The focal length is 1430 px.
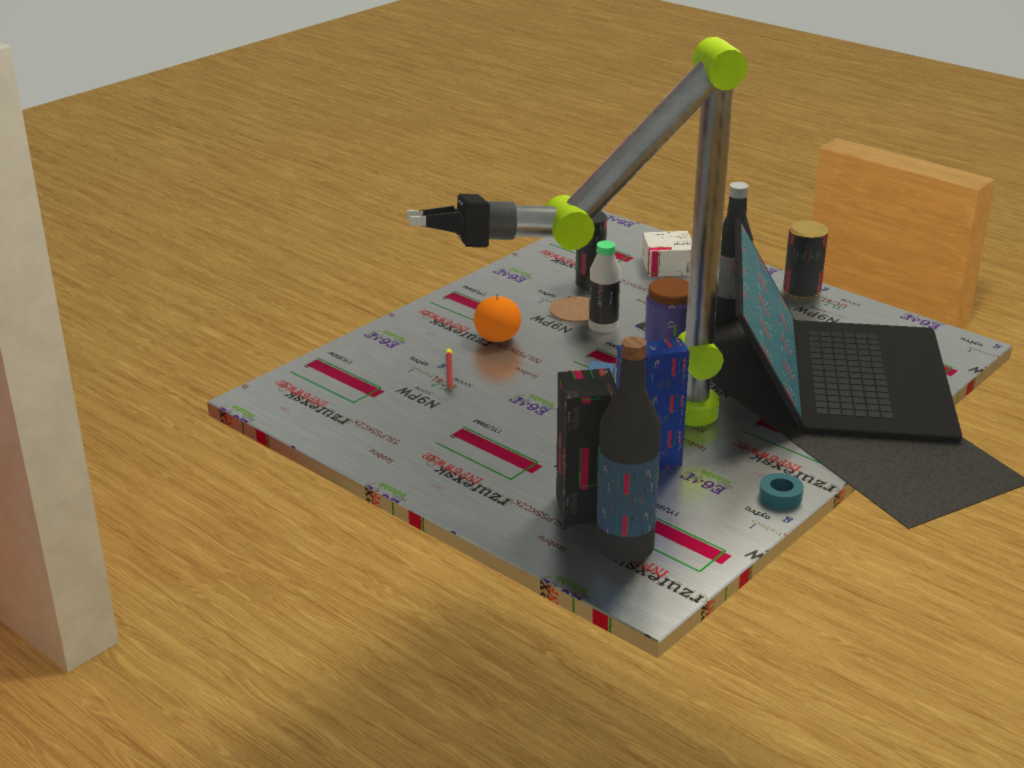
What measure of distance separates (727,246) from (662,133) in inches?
20.44

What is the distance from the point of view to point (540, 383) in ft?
7.34

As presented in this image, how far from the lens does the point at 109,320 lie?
4447 millimetres

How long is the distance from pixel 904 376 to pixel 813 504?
0.38m

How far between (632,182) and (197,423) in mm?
2161

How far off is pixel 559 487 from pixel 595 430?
0.13 metres

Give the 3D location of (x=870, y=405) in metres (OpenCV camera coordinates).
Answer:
(0.537, 0.032, 2.146)

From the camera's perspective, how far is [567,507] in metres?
1.90

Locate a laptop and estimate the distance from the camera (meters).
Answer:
[844,365], 2.252 meters

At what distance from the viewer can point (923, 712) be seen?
293.7 centimetres

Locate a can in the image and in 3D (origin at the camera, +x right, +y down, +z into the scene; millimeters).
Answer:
(805, 259), at (500, -212, 2444)

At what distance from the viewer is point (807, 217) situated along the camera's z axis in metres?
5.11

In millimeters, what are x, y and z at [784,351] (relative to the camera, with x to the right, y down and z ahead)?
(416, -50, 2191)

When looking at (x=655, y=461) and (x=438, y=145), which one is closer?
(x=655, y=461)

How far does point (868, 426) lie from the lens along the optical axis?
6.880 feet

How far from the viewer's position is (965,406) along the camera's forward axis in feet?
13.07

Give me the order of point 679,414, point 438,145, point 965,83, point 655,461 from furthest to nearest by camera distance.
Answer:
point 965,83 → point 438,145 → point 679,414 → point 655,461

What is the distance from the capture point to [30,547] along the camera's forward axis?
9.583ft

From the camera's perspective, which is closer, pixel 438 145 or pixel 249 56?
pixel 438 145
